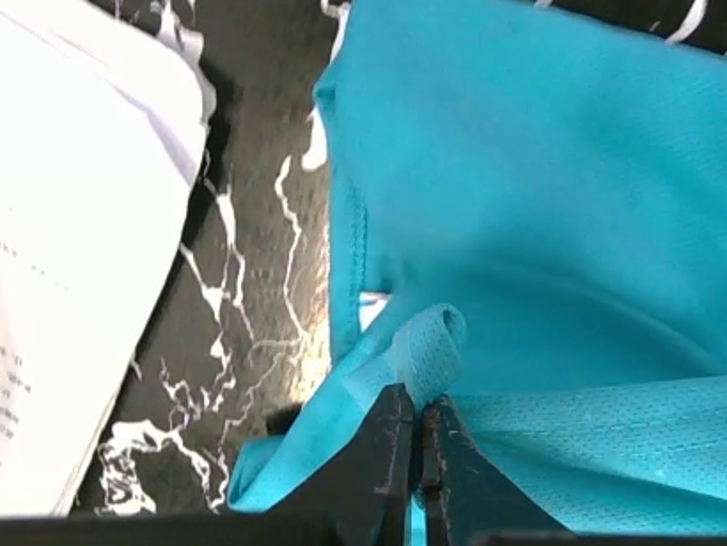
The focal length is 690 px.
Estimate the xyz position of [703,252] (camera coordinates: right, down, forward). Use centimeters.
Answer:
(10.4, -0.6, 20.3)

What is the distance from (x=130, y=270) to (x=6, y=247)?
0.052 meters

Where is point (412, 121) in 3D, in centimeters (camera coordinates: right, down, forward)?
(1.6, -4.7, 21.7)

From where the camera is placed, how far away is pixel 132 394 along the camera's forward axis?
0.278 meters

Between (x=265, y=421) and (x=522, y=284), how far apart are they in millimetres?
115

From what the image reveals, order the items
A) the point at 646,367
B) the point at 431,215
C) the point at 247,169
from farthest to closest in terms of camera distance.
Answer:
the point at 247,169, the point at 431,215, the point at 646,367

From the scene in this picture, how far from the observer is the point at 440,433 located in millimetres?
112

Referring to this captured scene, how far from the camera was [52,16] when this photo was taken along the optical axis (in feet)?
0.791

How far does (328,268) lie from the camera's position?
24.6 cm

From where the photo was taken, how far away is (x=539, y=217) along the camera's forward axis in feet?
0.696

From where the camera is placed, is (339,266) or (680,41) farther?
(339,266)

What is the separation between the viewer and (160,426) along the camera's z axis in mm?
279

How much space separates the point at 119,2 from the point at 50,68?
0.104 feet

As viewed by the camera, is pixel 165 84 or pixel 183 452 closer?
pixel 165 84

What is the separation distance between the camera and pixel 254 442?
26.8cm

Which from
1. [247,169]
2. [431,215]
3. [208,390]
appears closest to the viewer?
[431,215]

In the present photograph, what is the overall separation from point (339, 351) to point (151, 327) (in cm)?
7.5

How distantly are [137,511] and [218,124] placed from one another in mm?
165

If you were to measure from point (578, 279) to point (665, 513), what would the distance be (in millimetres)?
80

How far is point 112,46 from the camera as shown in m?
0.236

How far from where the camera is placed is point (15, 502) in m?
0.296

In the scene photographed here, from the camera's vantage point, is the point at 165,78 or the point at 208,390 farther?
the point at 208,390

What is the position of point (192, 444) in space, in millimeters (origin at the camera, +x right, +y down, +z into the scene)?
(-68, 68, 278)
